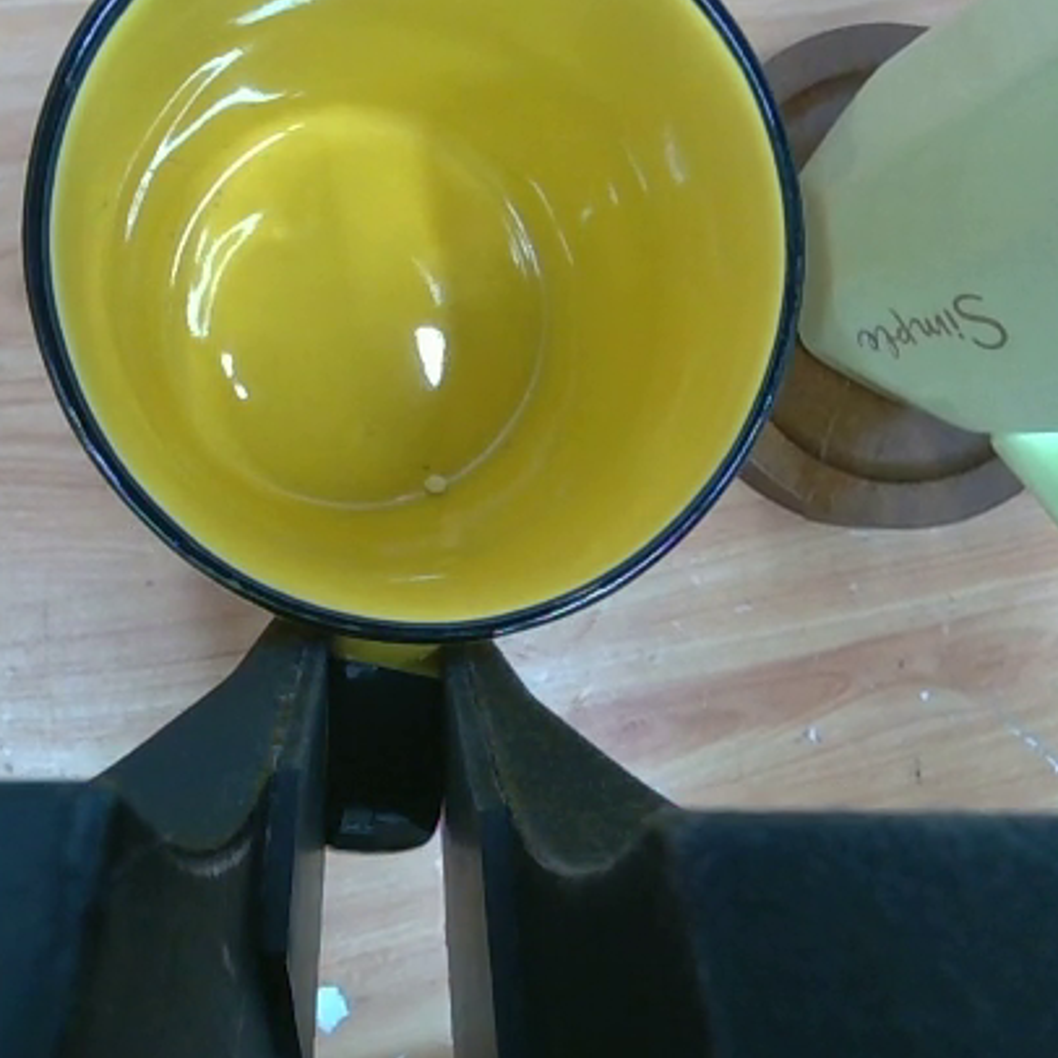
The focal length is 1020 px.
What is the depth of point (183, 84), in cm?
12.5
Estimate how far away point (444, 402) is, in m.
0.151
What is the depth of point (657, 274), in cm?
13.5
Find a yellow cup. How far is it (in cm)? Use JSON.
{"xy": [415, 196], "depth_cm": 14.7}
